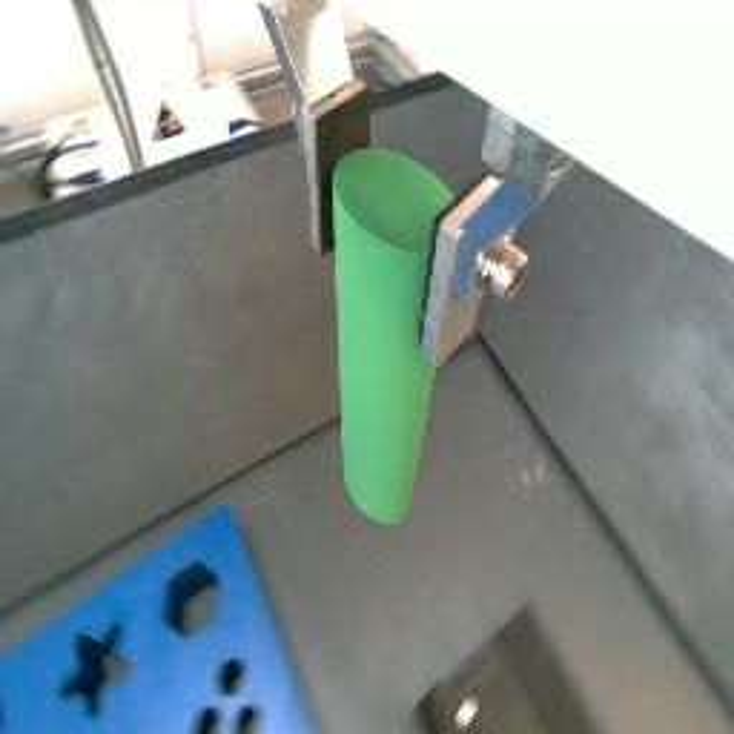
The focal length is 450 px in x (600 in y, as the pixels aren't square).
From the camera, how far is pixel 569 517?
43.3 cm

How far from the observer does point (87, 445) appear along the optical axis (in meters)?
0.380

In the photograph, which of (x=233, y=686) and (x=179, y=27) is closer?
(x=233, y=686)

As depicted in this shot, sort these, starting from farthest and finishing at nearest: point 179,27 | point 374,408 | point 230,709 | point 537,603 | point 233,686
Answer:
point 179,27, point 537,603, point 233,686, point 230,709, point 374,408

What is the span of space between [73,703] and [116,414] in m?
0.165

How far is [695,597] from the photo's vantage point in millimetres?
376

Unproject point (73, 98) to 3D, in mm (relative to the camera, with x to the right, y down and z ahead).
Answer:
(-474, -338, 738)

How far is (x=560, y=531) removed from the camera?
42.6 cm

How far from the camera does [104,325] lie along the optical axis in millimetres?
375

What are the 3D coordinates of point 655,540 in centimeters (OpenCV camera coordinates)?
(26.5, 11.4, 39.7)

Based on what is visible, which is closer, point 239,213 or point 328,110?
point 328,110

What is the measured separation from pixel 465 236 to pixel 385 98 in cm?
40.1

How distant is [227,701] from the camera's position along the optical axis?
309mm

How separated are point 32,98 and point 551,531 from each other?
0.878 metres

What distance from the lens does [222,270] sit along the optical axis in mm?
406

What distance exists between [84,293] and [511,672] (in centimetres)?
41.9

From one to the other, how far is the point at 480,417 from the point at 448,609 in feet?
0.519

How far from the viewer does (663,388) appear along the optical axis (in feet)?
1.326

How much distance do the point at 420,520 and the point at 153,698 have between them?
0.792 ft

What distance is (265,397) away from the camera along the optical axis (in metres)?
0.434

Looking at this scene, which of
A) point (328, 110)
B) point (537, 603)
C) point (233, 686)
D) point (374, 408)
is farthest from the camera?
point (537, 603)

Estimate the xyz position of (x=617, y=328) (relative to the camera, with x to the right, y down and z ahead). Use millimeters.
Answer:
(252, -31, 432)

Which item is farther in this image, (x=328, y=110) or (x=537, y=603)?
(x=537, y=603)
